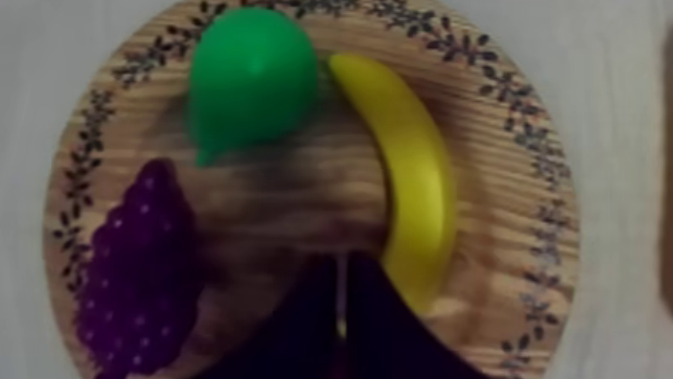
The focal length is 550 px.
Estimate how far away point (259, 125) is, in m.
0.26
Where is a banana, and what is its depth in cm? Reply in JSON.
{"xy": [416, 188], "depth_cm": 26.0}
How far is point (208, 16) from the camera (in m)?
0.29
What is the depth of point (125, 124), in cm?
29.2
